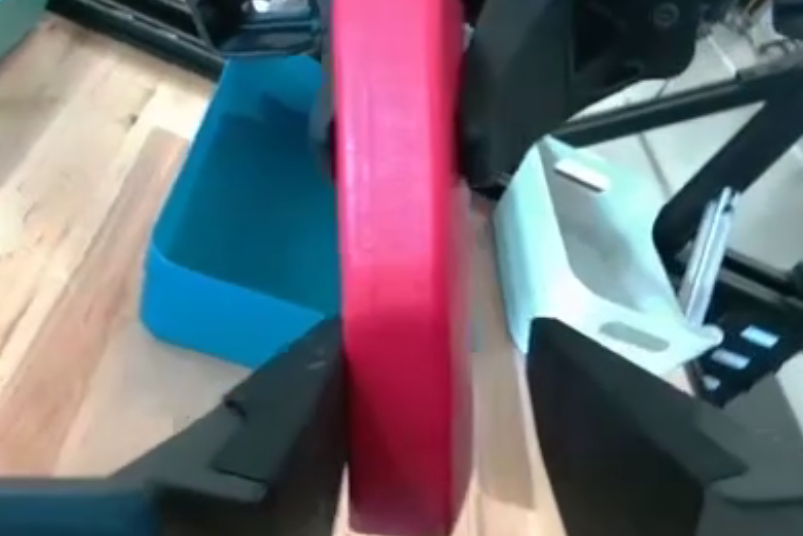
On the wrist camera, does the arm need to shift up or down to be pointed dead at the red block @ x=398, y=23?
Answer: up
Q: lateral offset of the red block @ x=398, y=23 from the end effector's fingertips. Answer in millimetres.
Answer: left: 9 mm
